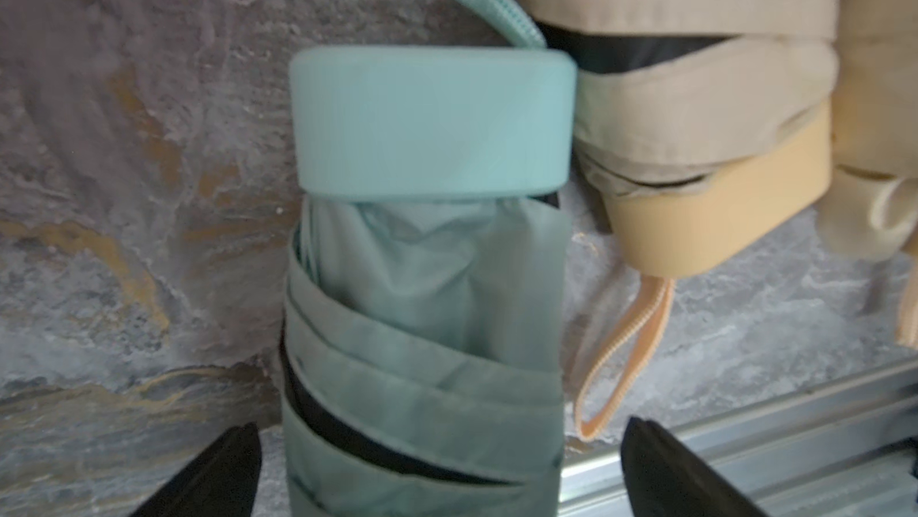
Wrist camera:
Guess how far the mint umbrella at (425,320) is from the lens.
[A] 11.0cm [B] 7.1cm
B

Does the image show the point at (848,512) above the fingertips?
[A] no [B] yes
A

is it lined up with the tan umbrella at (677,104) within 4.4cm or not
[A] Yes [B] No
B

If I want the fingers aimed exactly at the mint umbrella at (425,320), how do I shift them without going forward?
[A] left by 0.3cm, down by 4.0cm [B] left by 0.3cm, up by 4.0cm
B

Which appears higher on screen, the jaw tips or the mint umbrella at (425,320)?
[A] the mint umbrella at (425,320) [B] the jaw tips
A

